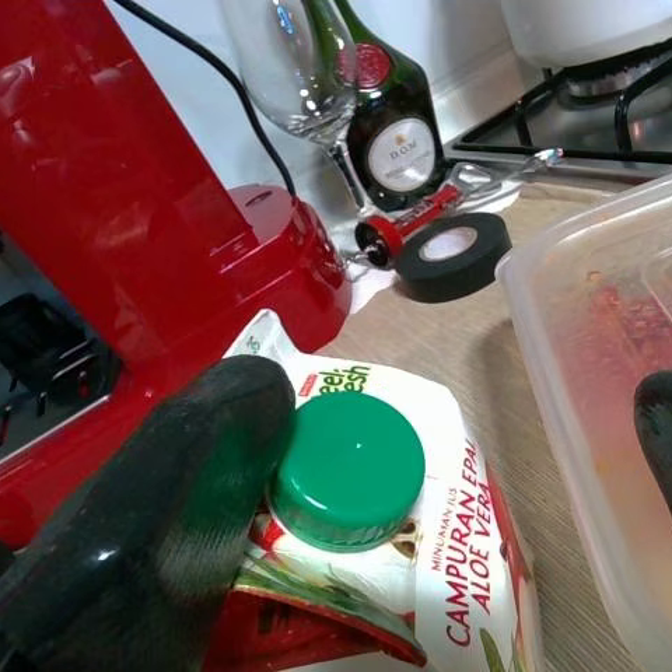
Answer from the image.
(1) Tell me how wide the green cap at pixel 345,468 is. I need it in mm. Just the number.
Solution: 25
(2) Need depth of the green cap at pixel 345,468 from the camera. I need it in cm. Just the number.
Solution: 10.3
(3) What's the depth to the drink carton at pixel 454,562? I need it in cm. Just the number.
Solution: 11.0
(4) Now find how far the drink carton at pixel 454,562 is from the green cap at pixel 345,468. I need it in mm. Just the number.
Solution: 29
